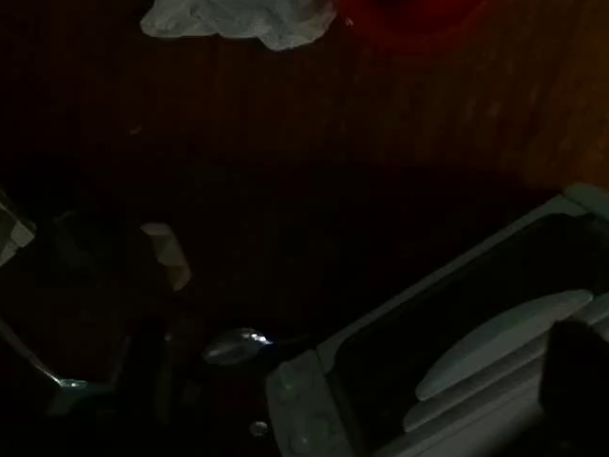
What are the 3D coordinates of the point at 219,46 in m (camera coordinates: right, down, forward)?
(-0.075, -0.158, 0.611)

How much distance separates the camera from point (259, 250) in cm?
69.1

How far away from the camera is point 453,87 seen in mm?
668

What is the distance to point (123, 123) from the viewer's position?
61.8cm

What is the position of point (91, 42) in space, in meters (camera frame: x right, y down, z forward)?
(-0.182, -0.159, 0.587)

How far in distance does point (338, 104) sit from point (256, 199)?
0.116m

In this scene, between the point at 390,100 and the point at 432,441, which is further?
the point at 390,100

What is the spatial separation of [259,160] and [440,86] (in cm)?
17.7

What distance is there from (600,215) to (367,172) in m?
0.206

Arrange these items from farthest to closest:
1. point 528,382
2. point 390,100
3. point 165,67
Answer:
point 390,100, point 165,67, point 528,382

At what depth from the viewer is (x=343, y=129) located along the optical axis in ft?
2.173

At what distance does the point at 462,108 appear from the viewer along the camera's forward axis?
0.677 meters

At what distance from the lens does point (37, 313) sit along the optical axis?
0.664 m

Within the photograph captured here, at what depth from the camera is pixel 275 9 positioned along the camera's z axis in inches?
23.51

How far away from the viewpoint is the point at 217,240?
678 mm

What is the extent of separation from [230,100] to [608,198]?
0.350m

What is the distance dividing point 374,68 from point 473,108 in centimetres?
10.4

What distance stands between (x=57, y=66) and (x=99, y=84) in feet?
0.124

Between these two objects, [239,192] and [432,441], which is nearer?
[432,441]

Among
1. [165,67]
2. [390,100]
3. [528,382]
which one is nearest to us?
[528,382]

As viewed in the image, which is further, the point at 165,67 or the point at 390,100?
the point at 390,100

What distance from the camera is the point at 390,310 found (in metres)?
0.690

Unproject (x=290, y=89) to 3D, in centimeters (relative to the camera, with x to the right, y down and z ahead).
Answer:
(-1.4, -12.4, 63.8)
